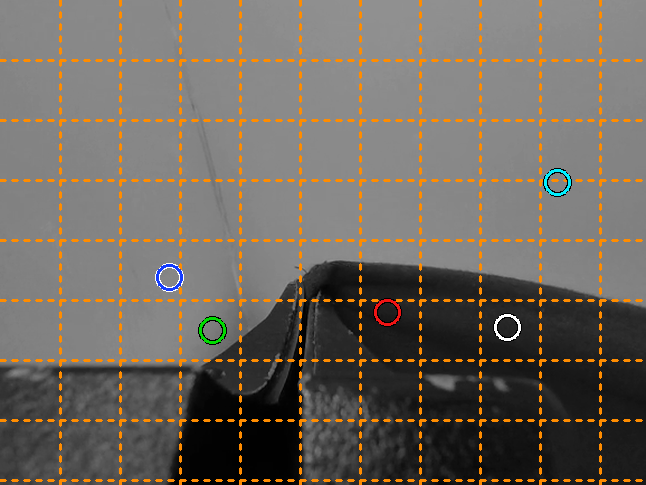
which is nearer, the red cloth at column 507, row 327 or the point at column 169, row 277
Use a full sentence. Of the red cloth at column 507, row 327 and the point at column 169, row 277, the one in front from the camera's view is the red cloth at column 507, row 327.
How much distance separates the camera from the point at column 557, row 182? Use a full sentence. In camera coordinates, the point at column 557, row 182 has a depth of 27.1 centimetres.
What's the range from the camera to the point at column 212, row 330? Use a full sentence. Measured from the camera, the point at column 212, row 330 is 40.8 centimetres away.
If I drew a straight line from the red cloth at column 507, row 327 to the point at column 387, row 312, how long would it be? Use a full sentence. Measured point to point, the red cloth at column 507, row 327 and the point at column 387, row 312 are 4.1 centimetres apart.
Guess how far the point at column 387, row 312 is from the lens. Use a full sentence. The point at column 387, row 312 appears at a camera distance of 14.6 centimetres.
